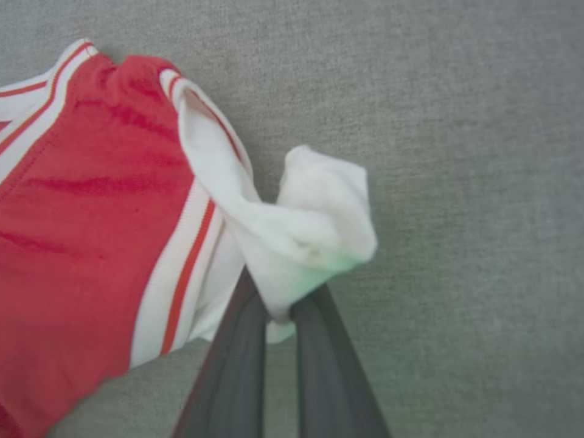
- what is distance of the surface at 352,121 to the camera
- around 12.1 cm
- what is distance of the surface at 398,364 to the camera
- around 11.5 cm
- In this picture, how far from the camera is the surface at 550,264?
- around 10.9 cm
